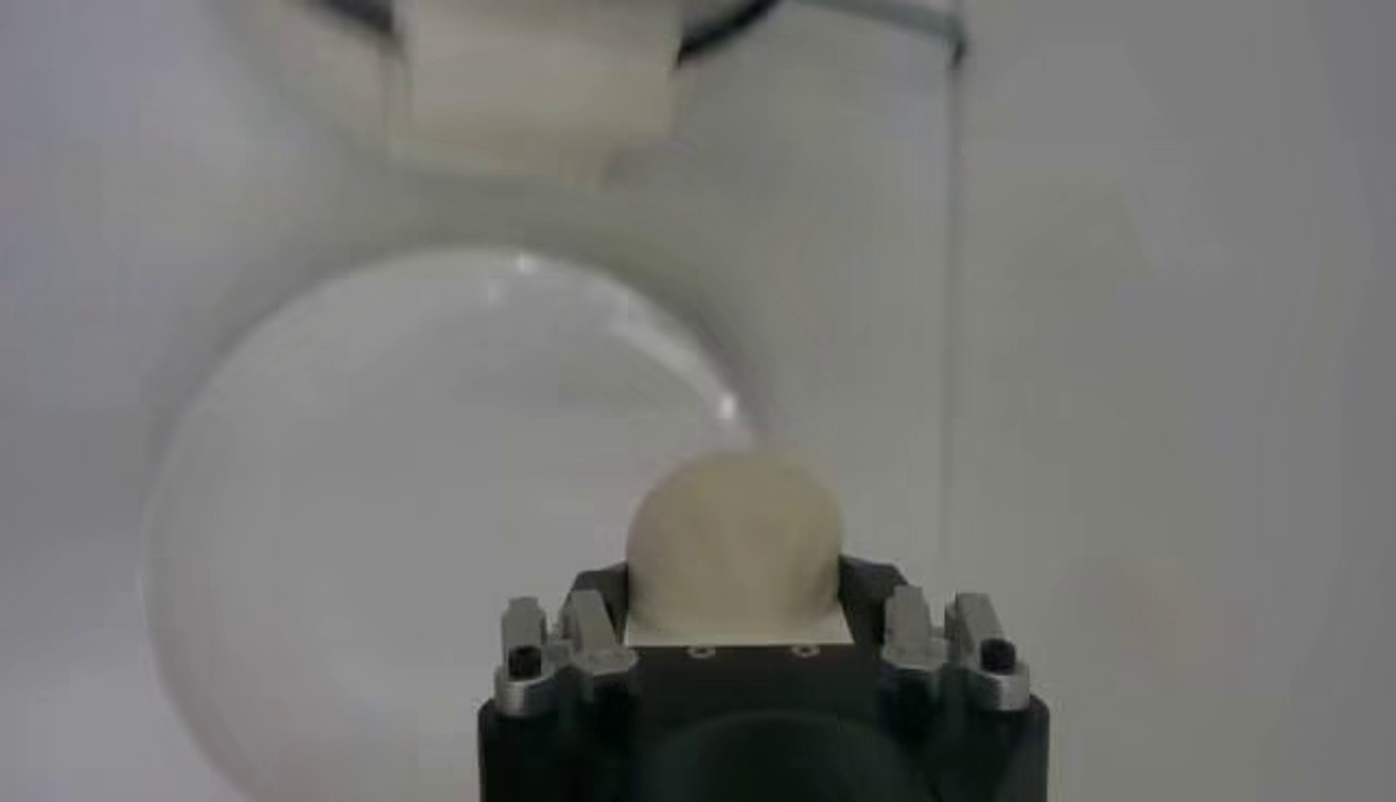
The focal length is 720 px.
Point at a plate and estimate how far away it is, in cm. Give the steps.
Location: (395, 524)
Edge pixels: (216, 760), (584, 268)
Size in the image = √((584 - 216)² + (760 - 268)²) = 614 px
Actual size ≈ 30.6 cm
Depth = focal length · actual size / size in the image = 720 · 30.6 / 614 = 35.9 cm
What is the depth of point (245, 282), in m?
0.359
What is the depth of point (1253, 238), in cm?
65.0
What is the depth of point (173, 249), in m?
0.348
